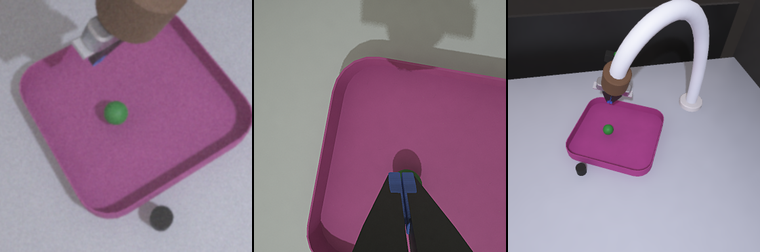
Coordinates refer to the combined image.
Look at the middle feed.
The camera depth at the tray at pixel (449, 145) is 0.222 m.
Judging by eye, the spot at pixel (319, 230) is 0.267 m from the camera.
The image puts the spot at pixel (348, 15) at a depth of 0.245 m.
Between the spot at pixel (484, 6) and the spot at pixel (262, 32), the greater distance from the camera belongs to the spot at pixel (262, 32).
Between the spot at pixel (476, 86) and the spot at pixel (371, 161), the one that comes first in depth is the spot at pixel (476, 86).
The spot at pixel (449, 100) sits 0.219 m from the camera.
